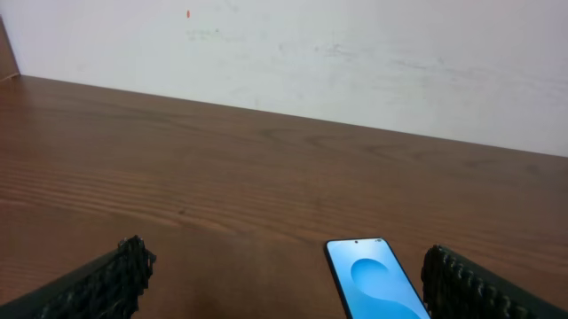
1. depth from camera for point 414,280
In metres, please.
roughly 0.299 metres
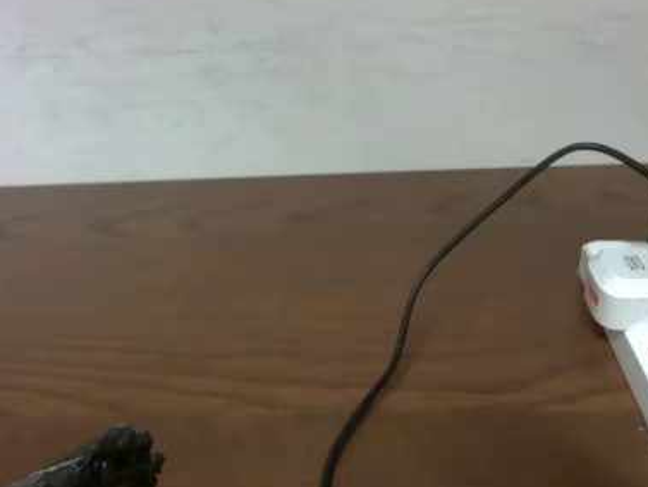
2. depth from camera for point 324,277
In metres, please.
roughly 0.451 metres
